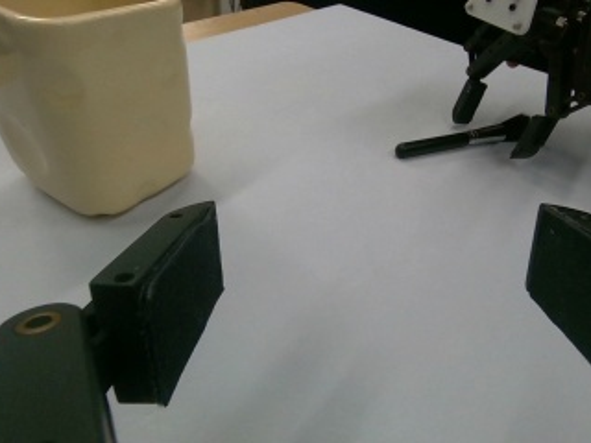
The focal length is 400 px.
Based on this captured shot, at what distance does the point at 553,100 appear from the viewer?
28.7 centimetres

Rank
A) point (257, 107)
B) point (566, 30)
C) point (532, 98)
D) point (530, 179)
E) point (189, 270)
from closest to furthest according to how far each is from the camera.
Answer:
1. point (189, 270)
2. point (566, 30)
3. point (530, 179)
4. point (257, 107)
5. point (532, 98)

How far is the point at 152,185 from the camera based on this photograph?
0.254 metres

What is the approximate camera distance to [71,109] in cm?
19.4

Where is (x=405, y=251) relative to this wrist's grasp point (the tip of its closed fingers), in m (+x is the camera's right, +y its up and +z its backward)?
(0.048, -0.017, -0.135)

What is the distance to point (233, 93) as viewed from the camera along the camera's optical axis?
38.1cm

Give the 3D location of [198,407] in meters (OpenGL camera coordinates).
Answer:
(-0.040, -0.077, -0.171)

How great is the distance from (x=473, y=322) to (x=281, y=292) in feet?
0.347

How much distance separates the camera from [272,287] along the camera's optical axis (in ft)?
0.720

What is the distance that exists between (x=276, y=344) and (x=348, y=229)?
93mm

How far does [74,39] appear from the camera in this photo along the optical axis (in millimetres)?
176

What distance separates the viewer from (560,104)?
0.931 feet

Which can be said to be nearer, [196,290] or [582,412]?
[196,290]

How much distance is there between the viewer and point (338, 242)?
24.8 cm

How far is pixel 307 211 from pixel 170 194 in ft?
0.293

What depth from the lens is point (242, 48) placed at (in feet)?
1.513

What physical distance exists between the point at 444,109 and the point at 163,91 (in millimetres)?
280

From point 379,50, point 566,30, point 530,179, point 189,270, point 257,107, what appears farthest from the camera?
point 379,50

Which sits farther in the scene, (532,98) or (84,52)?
(532,98)

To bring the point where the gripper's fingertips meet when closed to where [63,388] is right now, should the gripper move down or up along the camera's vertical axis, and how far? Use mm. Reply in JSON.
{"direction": "down", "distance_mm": 20}

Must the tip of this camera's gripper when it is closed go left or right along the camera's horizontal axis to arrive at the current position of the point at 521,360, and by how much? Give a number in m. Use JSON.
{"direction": "right", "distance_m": 0.095}

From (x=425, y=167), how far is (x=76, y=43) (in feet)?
0.799

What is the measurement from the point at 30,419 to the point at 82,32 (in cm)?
17.2

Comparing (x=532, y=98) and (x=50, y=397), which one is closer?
(x=50, y=397)

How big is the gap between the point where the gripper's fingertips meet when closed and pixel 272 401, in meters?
0.103

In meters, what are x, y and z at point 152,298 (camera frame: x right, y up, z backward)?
(-0.025, -0.014, -0.073)

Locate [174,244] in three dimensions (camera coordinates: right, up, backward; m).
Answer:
(-0.025, -0.005, -0.086)
